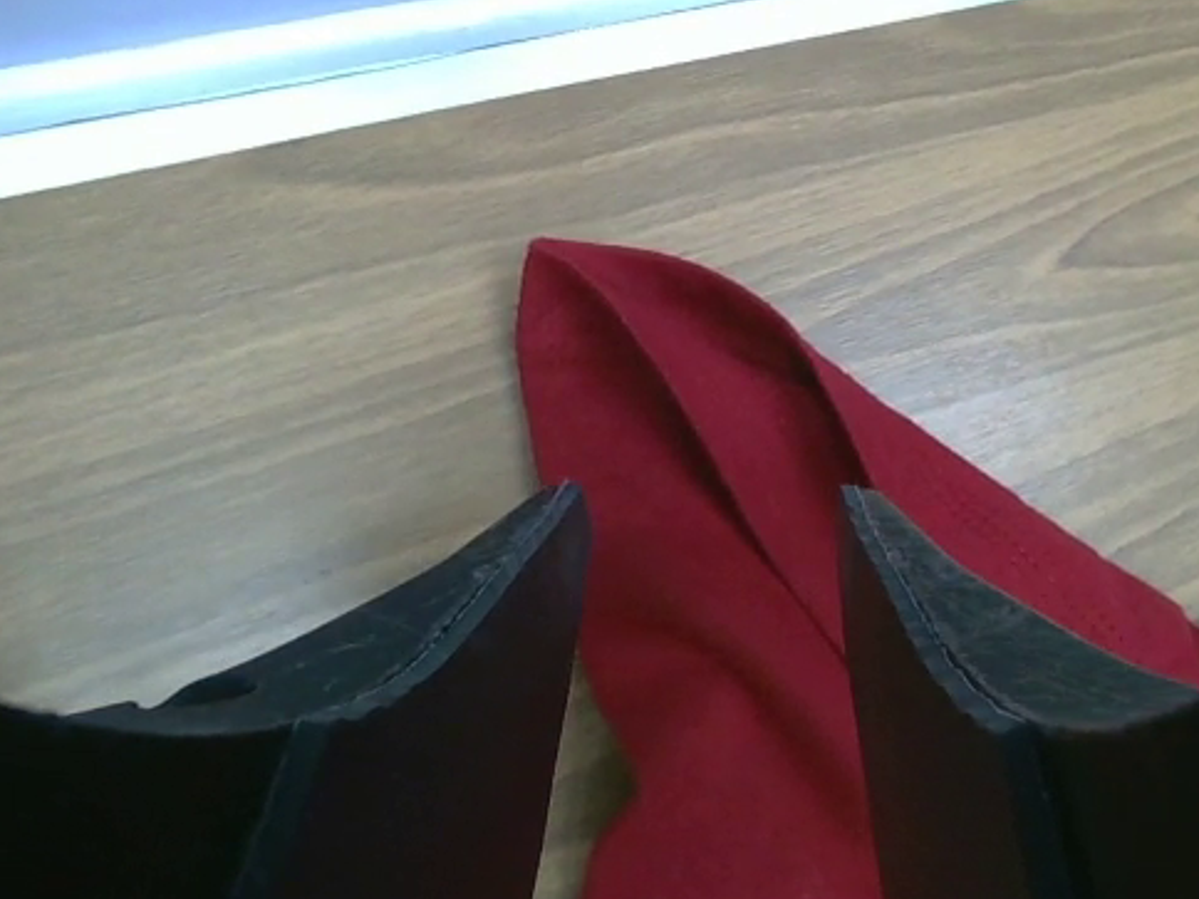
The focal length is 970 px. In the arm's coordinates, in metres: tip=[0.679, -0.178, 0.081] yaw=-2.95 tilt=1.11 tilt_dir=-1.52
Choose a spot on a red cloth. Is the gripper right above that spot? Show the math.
Red cloth: at (709, 434)
Where the gripper would land: (655, 527)
Offset right in the image: about 0.009 m
Offset up in the image: about 0.018 m
Image right, in the arm's axes = (cos(yaw), sin(yaw)) = (cos(-2.95), sin(-2.95)) = (-0.982, -0.190)
Image up, in the arm's axes = (-sin(yaw), cos(yaw)) = (0.190, -0.982)
Move = offset right * image right + offset up * image up = 0.009 * (-0.982, -0.190) + 0.018 * (0.190, -0.982) = (-0.005, -0.019) m
Target = tip + move = (0.679, -0.178) + (-0.005, -0.019) = (0.674, -0.197) m
Length of the move = sqrt((-0.005)^2 + (-0.019)^2) = 0.01965 m
Lined up (within 0.02 m)? 0.01965 < 0.02, so yes
